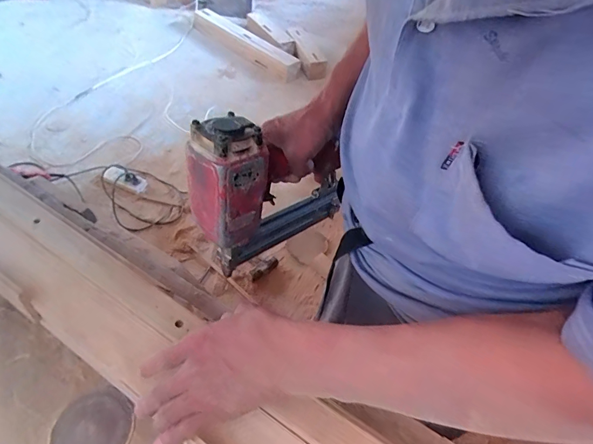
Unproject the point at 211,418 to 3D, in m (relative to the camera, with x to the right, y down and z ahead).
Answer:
(-0.075, 0.175, 0.345)

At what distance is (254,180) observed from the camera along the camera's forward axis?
0.452m

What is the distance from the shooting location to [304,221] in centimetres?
62.9

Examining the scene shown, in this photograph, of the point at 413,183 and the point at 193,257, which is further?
the point at 193,257

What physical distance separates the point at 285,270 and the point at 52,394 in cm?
105.0

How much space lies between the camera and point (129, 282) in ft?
1.658

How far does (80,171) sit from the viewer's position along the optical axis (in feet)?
5.408

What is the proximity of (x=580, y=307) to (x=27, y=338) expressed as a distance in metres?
0.630

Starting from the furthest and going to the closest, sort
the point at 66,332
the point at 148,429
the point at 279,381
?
the point at 148,429
the point at 66,332
the point at 279,381

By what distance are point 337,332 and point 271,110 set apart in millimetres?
2097

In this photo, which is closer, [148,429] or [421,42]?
[421,42]

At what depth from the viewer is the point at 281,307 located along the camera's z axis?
1.414m

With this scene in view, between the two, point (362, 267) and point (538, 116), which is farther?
point (362, 267)

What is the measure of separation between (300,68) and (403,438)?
2323mm

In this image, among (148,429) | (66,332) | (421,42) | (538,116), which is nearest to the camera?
(538,116)

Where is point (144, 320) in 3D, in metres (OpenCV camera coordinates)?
(-0.180, 0.117, 0.458)

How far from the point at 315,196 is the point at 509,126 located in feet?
1.469

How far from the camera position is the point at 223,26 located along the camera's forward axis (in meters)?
2.629

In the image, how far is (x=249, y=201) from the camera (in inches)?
18.28

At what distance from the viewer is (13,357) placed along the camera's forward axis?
1.680 ft

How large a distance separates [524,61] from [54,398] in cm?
59.0

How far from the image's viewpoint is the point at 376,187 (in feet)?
0.996

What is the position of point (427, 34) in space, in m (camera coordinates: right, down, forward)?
(0.073, -0.104, 0.216)
